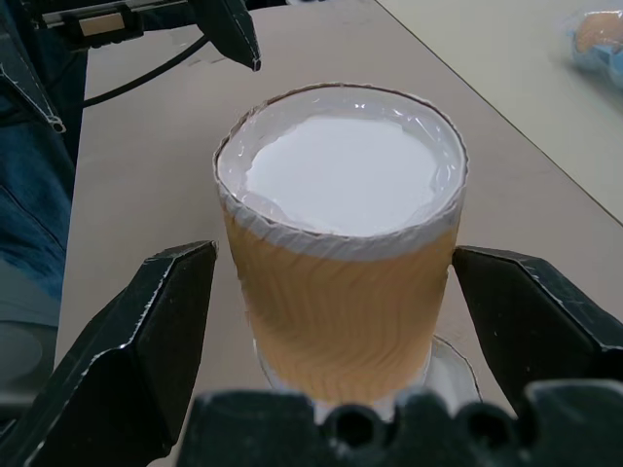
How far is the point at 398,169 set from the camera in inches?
3.60

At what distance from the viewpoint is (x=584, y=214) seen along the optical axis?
27.4 centimetres

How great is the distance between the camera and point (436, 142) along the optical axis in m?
0.10

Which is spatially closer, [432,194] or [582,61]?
[432,194]

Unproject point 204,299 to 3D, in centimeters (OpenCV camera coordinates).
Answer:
(-2.3, 1.6, 8.8)

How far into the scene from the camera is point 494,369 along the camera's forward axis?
0.268 feet

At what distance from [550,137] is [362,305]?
1.094 ft

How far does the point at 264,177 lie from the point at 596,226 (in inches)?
10.92

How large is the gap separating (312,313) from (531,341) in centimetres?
4.2

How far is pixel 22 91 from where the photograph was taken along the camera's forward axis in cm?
11.2

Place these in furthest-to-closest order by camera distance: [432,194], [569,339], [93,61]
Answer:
[93,61] → [432,194] → [569,339]

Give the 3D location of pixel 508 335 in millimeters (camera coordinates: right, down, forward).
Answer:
(40, 21, 76)

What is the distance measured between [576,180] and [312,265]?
0.30 metres

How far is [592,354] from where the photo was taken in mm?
58

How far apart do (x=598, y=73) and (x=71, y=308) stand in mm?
513

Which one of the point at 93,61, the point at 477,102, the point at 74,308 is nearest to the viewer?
the point at 74,308

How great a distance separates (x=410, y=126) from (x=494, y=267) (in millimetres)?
42

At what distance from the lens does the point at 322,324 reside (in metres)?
0.09

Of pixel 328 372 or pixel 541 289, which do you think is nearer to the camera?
pixel 541 289

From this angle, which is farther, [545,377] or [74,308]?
[74,308]

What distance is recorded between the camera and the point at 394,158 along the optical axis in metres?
0.10

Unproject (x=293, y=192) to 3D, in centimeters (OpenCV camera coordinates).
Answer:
(-0.3, -0.8, 8.6)

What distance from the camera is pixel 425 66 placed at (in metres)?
0.42
